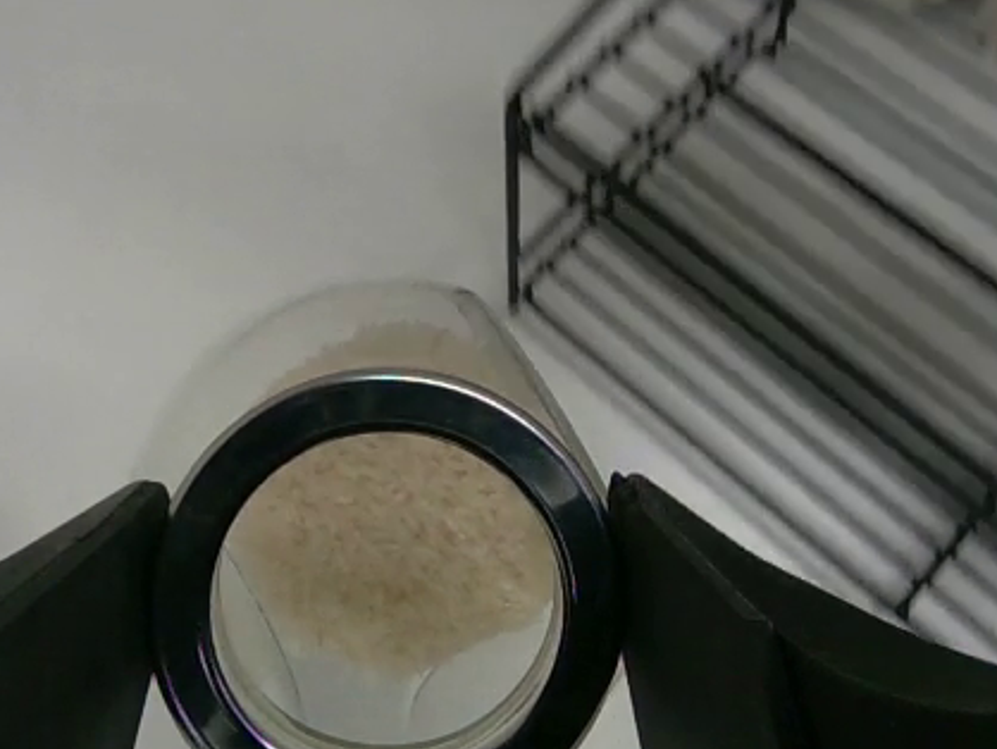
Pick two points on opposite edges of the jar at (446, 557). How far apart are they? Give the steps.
Actual size ≈ 6.4 cm
Edge pixels: (158, 581), (609, 544)
Size in the image = √((609 - 158)² + (581 - 544)²) = 453 px
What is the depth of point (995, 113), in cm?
46.9
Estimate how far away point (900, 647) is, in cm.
8.0
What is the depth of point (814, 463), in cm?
42.2
